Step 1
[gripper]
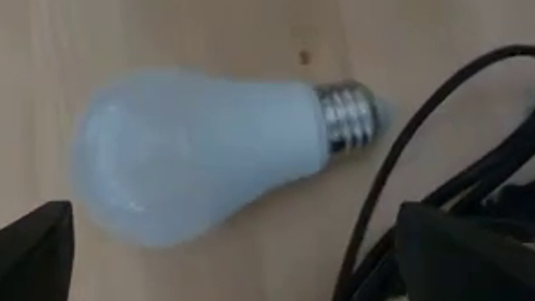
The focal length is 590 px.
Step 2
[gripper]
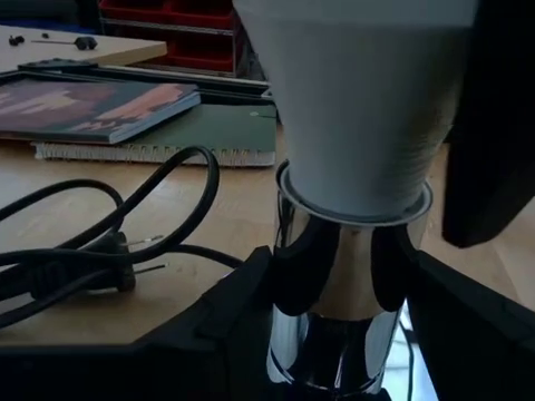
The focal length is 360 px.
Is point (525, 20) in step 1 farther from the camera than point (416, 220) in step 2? Yes
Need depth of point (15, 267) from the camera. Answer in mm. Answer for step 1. About 75 mm
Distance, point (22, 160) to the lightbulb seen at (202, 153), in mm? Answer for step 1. About 95 mm
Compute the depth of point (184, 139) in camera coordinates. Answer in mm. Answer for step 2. About 292 mm
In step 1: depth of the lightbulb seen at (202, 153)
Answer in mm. About 196 mm
